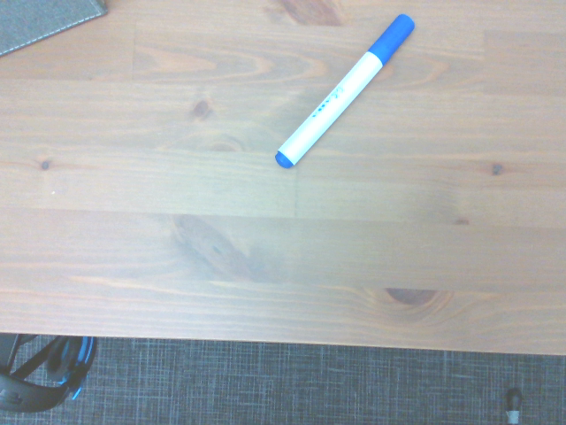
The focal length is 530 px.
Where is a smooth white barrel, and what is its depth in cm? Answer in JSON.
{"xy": [332, 109], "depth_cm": 37.9}
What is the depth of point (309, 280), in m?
0.386
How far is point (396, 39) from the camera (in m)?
0.386
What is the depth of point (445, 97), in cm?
39.6
